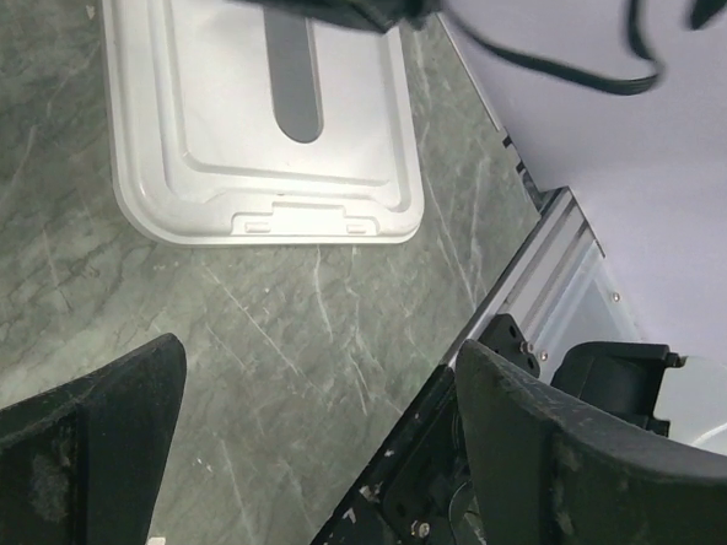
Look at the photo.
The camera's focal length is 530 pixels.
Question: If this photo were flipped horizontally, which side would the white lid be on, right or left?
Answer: right

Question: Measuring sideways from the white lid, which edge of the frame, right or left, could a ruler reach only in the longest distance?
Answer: right

